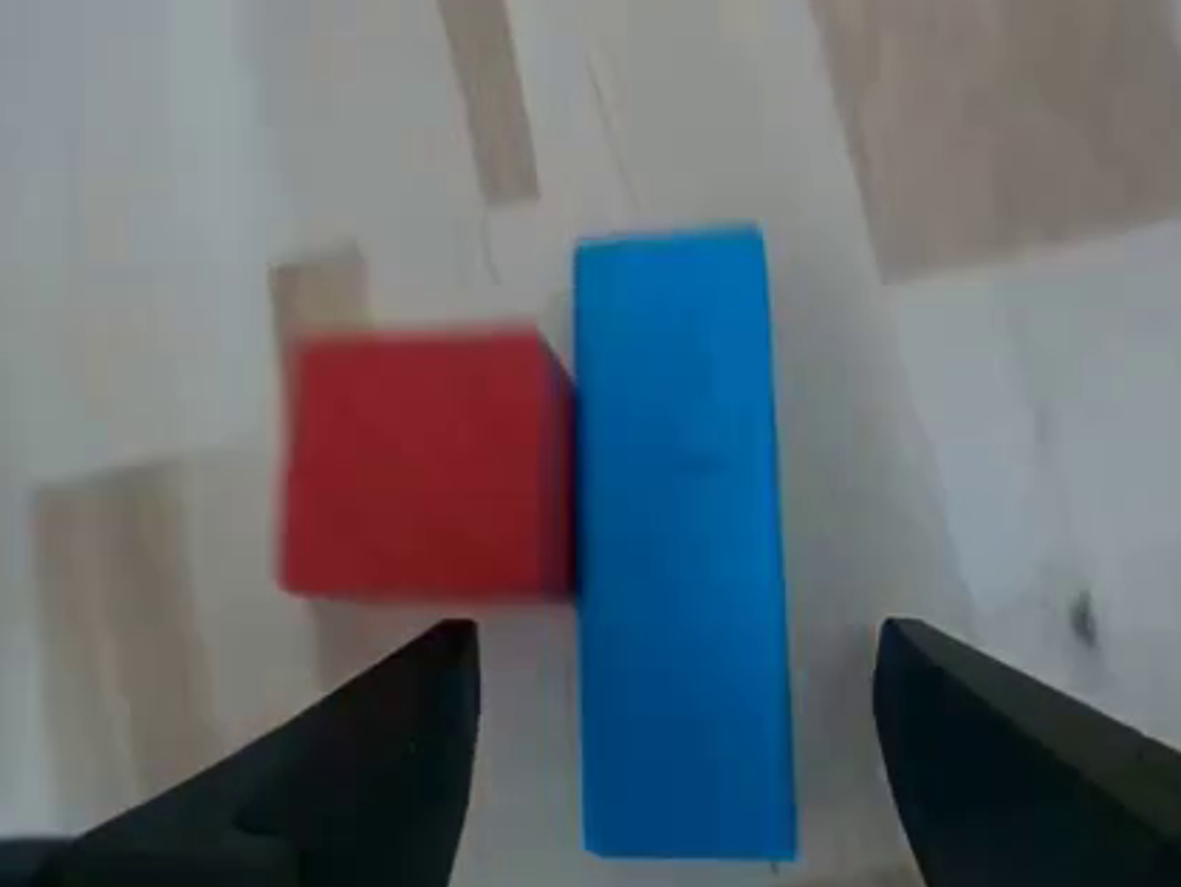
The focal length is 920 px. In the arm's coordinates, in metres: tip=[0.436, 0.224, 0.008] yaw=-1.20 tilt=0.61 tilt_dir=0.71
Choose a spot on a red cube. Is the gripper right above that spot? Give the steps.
Red cube: at (425, 464)
Going straight down, the gripper lands at: (689, 663)
Gap right in the picture ≈ -0.026 m
Gap up in the picture ≈ 0.021 m
Picture right, in the arm's axes = (cos(yaw), sin(yaw)) = (cos(-1.20), sin(-1.20)) = (0.362, -0.932)
Picture up, in the arm's axes = (-sin(yaw), cos(yaw)) = (0.932, 0.362)
Move = gap right × picture right + gap up × picture up = -0.026 × (0.362, -0.932) + 0.021 × (0.932, 0.362) = (0.010, 0.032) m
Target = tip + move = (0.436, 0.224) + (0.010, 0.032) = (0.446, 0.256) m
Distance to move = √(0.010² + 0.032²) = 0.034 m
Lined up (within 0.02 m)? 0.034 ≥ 0.02, so no
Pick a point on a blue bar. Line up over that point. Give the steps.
Blue bar: at (673, 546)
Going straight down, the gripper lands at: (689, 663)
Gap right in the picture ≈ -0.001 m
Gap up in the picture ≈ 0.013 m
Picture right, in the arm's axes = (cos(yaw), sin(yaw)) = (cos(-1.20), sin(-1.20)) = (0.362, -0.932)
Picture up, in the arm's axes = (-sin(yaw), cos(yaw)) = (0.932, 0.362)
Move = gap right × picture right + gap up × picture up = -0.001 × (0.362, -0.932) + 0.013 × (0.932, 0.362) = (0.012, 0.006) m
Target = tip + move = (0.436, 0.224) + (0.012, 0.006) = (0.448, 0.230) m
Distance to move = √(0.012² + 0.006²) = 0.013 m
Lined up before the move (within 0.02 m)? 0.013 < 0.02, so yes
